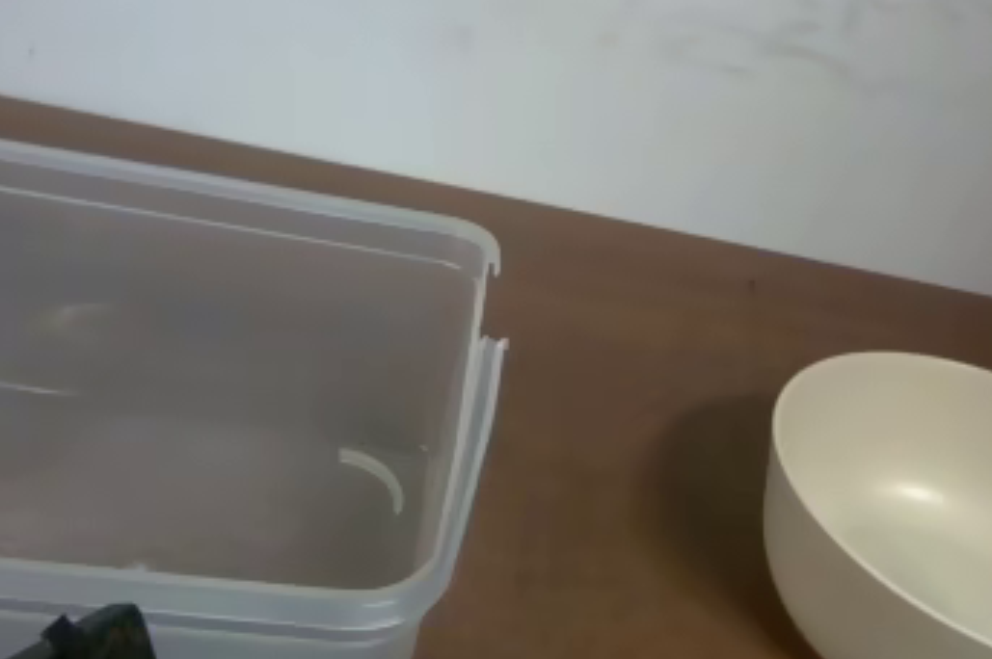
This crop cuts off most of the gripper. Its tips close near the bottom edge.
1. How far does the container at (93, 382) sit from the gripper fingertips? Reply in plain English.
The gap from the gripper tips to the container at (93, 382) is around 0.330 metres.
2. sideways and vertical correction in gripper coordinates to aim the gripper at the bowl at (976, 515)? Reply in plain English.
The alignment correction needed for the bowl at (976, 515) in the gripper frame is 0.156 metres to the right and 0.176 metres down.
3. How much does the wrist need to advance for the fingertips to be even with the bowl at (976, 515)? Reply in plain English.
Measured along the approach axis, the fingertips are short of the bowl at (976, 515) by 0.260 metres.
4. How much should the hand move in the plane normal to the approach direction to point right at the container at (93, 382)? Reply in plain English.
The in-plane displacement from the gripper axis to the container at (93, 382) amounts to 0.200 metres to the left and 0.103 metres down.
